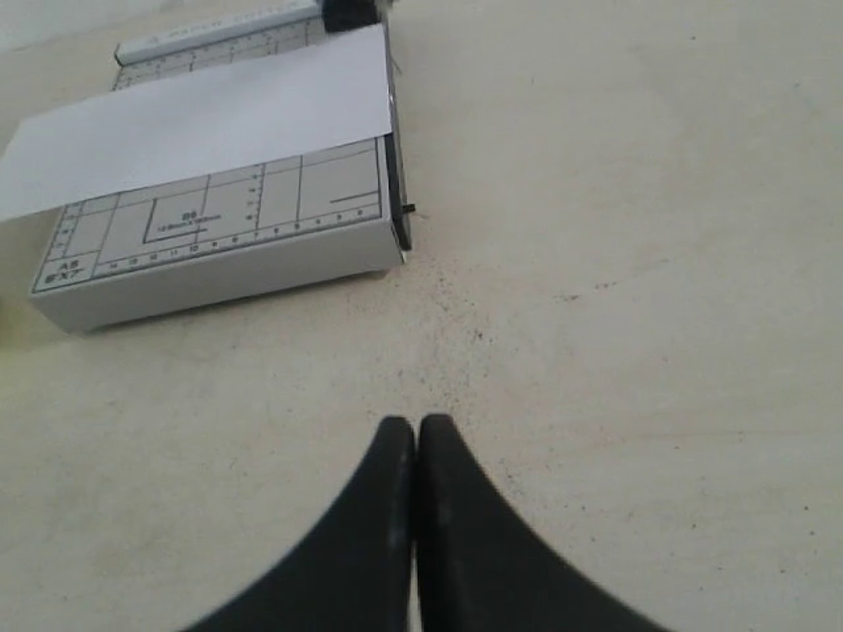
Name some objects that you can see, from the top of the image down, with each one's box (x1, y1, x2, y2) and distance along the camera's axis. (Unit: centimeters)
1. gray paper cutter: [30, 0, 412, 330]; 29.5 cm
2. white paper sheet: [0, 25, 391, 221]; 36.1 cm

